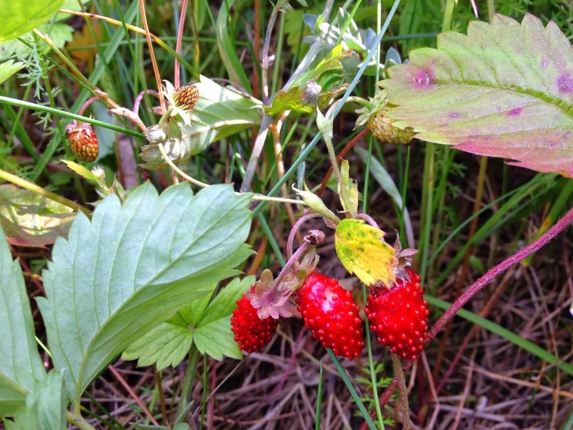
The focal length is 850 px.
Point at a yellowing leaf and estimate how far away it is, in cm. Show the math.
Position in the image: (365, 251)
Opposite edges: (339, 222), (392, 283)
Apparent size = sqrt((392 - 339)**2 + (283 - 222)**2) = 81 px
Actual size ~ 1.5 cm
Distance from the camera = focal length * actual size / apparent size = 850 * 1.5 / 81 = 15.7 cm
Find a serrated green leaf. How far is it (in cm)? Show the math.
Position in the image: (137, 270)
Opposite edges: (49, 340), (233, 193)
Apparent size = sqrt((233 - 49)**2 + (340 - 193)**2) = 236 px
Actual size ~ 4.4 cm
Distance from the camera = focal length * actual size / apparent size = 850 * 4.4 / 236 = 15.8 cm
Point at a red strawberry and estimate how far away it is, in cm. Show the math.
Position in the image: (400, 315)
Opposite edges: (396, 280), (404, 358)
Apparent size = sqrt((404 - 396)**2 + (358 - 280)**2) = 78 px
Actual size ~ 1.5 cm
Distance from the camera = focal length * actual size / apparent size = 850 * 1.5 / 78 = 16.3 cm
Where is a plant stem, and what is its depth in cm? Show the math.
Position in the image: (206, 184)
Opposite edges: (159, 151), (302, 204)
Apparent size = sqrt((302 - 159)**2 + (204 - 151)**2) = 153 px
Actual size ~ 3.2 cm
Distance from the camera = focal length * actual size / apparent size = 850 * 3.2 / 153 = 17.8 cm
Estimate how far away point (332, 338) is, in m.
0.160
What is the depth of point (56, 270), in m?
0.159
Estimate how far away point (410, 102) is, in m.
0.185
